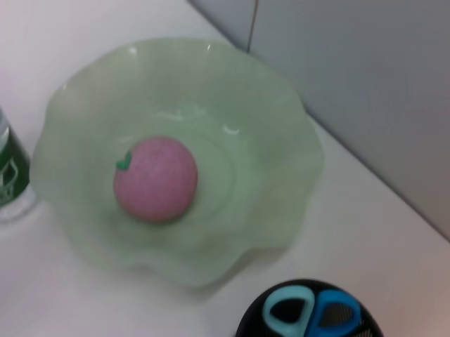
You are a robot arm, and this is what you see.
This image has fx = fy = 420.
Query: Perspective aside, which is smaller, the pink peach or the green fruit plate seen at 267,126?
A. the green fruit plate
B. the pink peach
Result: B
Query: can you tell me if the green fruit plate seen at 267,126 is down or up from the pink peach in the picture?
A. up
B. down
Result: A
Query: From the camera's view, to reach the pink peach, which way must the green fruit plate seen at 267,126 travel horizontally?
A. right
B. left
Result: B
